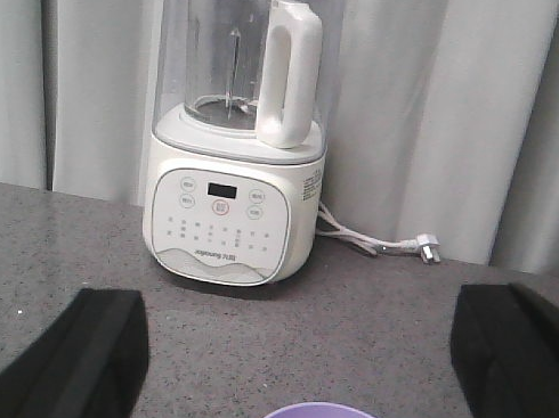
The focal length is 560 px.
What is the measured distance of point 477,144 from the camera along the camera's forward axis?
0.74 meters

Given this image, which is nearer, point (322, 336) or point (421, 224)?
point (322, 336)

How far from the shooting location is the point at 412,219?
0.80 meters

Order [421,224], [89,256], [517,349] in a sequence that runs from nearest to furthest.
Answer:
1. [517,349]
2. [89,256]
3. [421,224]

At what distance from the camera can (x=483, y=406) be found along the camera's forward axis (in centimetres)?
9.4

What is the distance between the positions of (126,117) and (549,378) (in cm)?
77.4

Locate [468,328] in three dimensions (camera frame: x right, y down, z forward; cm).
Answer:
(3.4, 2.1, 10.2)

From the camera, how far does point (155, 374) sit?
532 mm

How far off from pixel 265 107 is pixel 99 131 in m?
0.30

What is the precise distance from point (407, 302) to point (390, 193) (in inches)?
6.59

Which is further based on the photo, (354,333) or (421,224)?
(421,224)

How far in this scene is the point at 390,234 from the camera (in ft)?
2.64

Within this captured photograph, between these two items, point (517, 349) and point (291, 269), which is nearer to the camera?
point (517, 349)

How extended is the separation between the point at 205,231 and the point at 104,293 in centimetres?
51.1

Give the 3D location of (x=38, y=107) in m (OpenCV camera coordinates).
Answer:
(-0.336, -0.142, 0.801)

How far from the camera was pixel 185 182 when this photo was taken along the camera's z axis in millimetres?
597

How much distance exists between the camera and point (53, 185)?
0.84m

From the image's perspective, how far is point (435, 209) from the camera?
2.578 ft

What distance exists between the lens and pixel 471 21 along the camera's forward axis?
692 millimetres

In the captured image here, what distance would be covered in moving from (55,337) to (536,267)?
0.81 meters

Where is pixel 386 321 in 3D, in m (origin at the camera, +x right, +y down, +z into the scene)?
(0.121, 0.128, 0.646)

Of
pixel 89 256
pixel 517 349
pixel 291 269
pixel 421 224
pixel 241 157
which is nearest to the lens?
pixel 517 349

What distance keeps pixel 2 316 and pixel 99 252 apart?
0.480 feet
